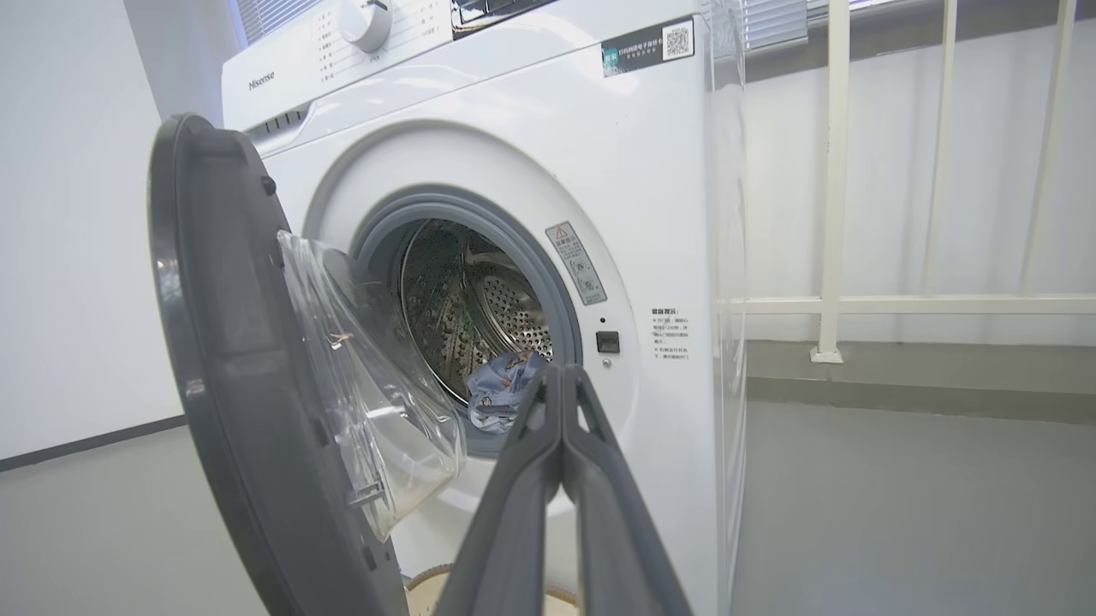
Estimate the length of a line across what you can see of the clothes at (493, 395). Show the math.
Actual span ≈ 11.5 cm
Edge pixels: (475, 427), (520, 351)
Span in the image = √((520 − 475)² + (427 − 351)²) = 88 px
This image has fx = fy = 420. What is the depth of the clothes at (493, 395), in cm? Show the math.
Distance = focal length × actual span ÷ span in the image = 420 × 11.5 ÷ 88 = 54.9 cm
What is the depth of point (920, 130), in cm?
85.3
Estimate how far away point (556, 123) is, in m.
0.33
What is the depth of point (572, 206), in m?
0.36
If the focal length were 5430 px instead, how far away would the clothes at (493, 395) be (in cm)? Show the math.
Distance = focal length × actual span ÷ span in the image = 5430 × 11.5 ÷ 88 = 709.6 cm
